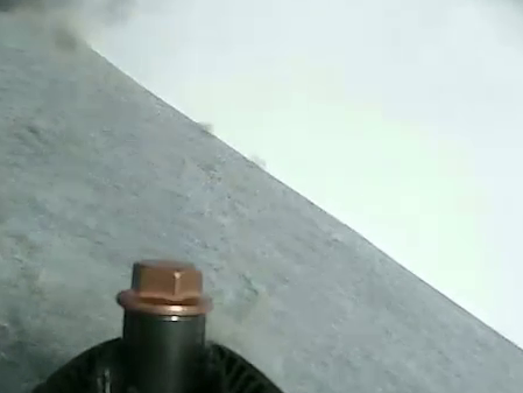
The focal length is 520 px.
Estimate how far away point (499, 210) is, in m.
0.398
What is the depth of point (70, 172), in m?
0.354
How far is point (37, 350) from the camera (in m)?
0.239
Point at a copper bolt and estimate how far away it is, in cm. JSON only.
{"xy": [165, 287], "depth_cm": 11.5}
